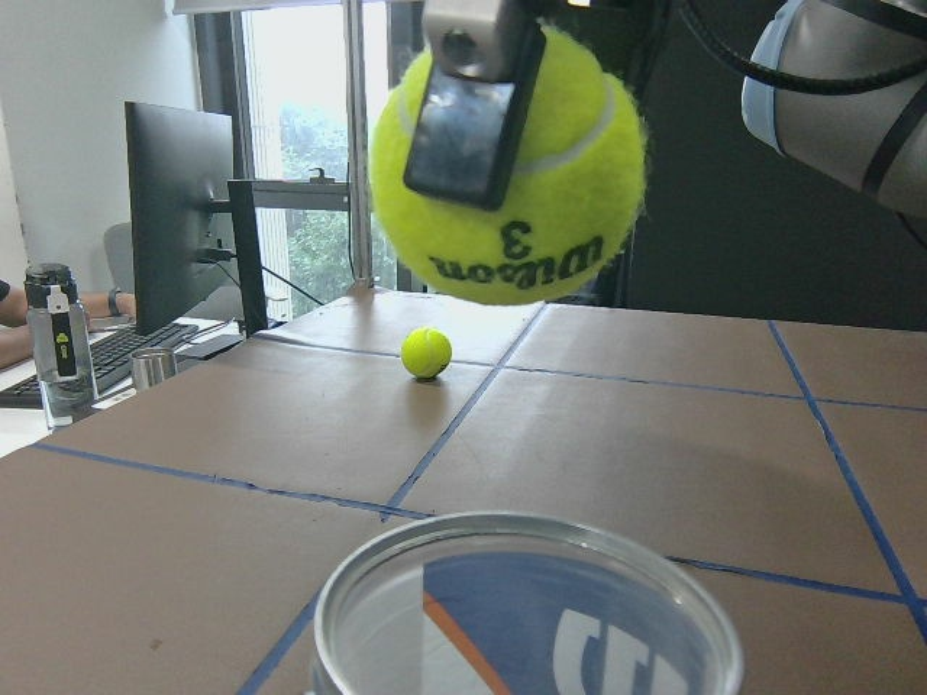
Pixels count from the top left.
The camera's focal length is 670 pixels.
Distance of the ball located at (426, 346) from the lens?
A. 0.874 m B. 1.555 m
A.

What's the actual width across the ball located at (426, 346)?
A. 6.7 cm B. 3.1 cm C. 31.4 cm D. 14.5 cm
A.

